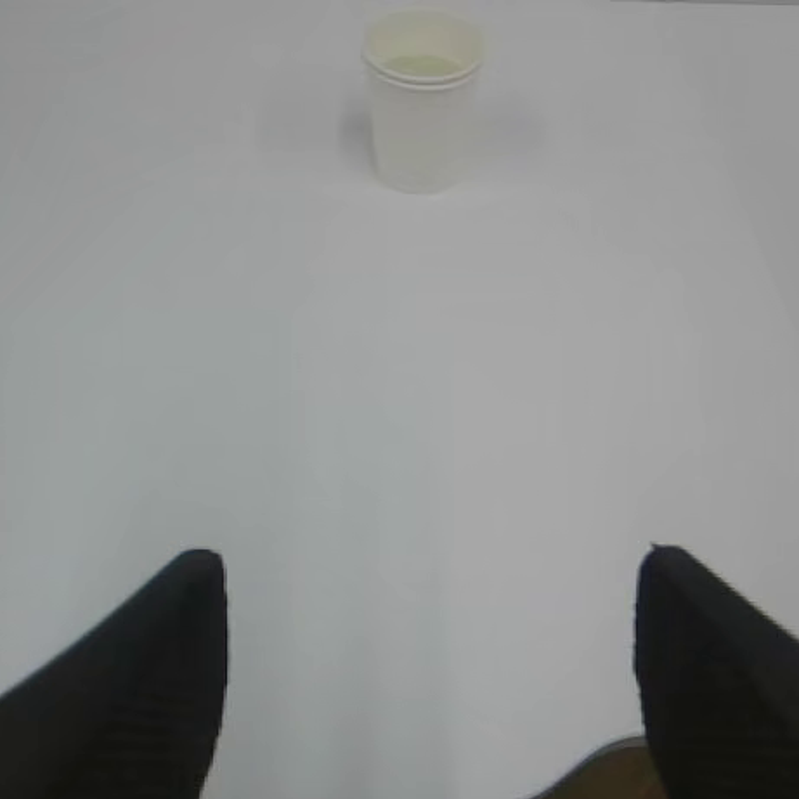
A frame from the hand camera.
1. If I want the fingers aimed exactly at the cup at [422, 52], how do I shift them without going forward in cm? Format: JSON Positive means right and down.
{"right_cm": -0.2, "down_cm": -7.6}
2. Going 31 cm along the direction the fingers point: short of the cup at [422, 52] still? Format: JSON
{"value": true}
